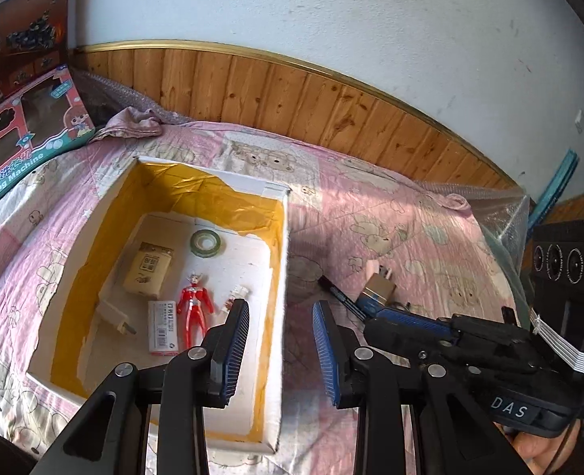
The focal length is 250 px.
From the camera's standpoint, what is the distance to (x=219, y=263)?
36.1cm

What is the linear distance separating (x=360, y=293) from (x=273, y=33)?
57.5cm

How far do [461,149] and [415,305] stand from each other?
541 millimetres

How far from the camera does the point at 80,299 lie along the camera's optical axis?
197mm

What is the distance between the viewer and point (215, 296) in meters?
0.33

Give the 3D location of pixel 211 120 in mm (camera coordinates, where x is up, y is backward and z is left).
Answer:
(316, -593, 215)

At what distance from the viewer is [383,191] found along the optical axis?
2.119 feet

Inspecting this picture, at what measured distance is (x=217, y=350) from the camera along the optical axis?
7.8 centimetres

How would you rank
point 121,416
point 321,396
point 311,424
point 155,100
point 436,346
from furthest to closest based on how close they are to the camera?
point 155,100 → point 321,396 → point 311,424 → point 436,346 → point 121,416

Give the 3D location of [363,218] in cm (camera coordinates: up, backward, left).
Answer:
(4.3, -53.8, -15.9)

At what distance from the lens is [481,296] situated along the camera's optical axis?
0.51 metres

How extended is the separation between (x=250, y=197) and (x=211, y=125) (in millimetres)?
372

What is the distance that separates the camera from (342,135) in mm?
630

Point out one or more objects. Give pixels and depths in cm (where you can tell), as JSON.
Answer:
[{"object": "lighter", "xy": [235, 297]}, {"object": "tan carton", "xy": [148, 269], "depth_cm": 28.9}, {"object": "crumpled cloth", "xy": [132, 124], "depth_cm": 46.0}, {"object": "white charger plug", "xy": [114, 316], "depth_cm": 23.1}, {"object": "small white-and-pink packet", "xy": [162, 326], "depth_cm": 26.0}, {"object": "container", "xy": [283, 259], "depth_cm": 25.0}]

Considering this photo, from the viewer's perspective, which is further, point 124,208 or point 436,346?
point 124,208

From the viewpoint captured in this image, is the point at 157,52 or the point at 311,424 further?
the point at 157,52

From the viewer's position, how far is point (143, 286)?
10.76 inches

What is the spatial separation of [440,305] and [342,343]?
47.8 cm
